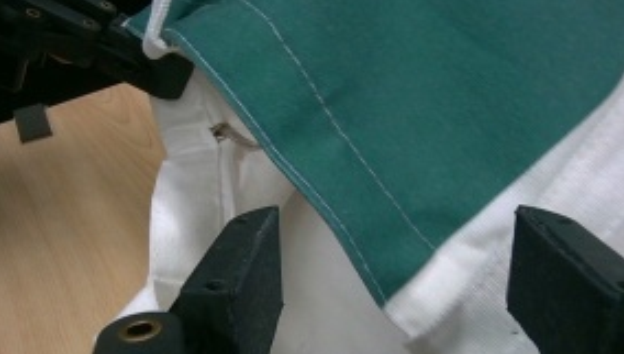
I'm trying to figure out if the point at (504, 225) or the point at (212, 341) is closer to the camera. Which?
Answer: The point at (212, 341).
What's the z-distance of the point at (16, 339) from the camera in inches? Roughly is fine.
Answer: 9 inches.
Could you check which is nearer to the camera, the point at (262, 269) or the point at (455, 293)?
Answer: The point at (262, 269).
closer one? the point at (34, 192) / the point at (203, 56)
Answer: The point at (203, 56).
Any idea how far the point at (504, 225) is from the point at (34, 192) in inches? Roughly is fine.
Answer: 11 inches.
